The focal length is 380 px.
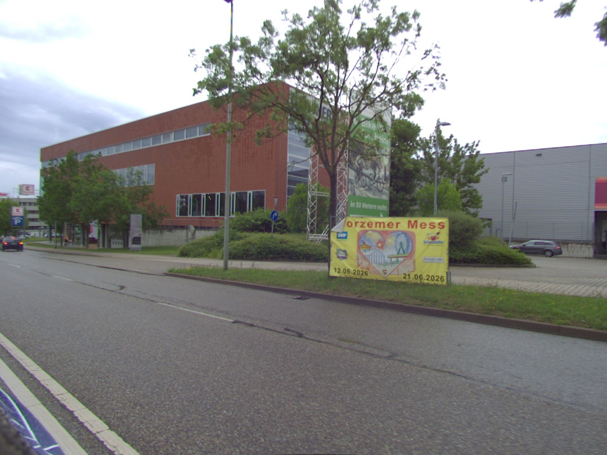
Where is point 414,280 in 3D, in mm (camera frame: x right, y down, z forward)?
(3043, 1395, 10204)

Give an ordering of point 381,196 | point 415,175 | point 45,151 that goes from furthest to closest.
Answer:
point 45,151 → point 415,175 → point 381,196

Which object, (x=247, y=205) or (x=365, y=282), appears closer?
(x=365, y=282)

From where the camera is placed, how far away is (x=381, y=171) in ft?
75.3

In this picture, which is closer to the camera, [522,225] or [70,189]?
[70,189]

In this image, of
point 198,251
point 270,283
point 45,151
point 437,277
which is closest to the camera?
point 437,277

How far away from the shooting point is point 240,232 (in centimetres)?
3075

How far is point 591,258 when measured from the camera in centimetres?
3720

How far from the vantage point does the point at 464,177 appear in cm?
2992

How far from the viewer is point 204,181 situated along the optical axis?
42.4m

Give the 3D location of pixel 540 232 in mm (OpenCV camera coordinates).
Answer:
(29147, 674, 45248)

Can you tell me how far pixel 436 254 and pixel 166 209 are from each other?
34.7 metres

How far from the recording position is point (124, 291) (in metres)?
11.2

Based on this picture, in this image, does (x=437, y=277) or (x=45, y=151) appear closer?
(x=437, y=277)

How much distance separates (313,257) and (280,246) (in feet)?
6.34

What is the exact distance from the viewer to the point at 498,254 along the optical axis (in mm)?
17811

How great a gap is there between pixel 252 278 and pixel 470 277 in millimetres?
7177

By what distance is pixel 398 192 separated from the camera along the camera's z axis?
92.4 feet

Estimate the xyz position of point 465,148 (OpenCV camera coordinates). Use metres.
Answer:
(13.83, -6.51, 31.65)

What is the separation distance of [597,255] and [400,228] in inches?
1752

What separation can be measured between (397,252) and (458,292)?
2.10m

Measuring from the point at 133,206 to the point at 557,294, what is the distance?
3595 centimetres

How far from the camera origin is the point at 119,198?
124 ft
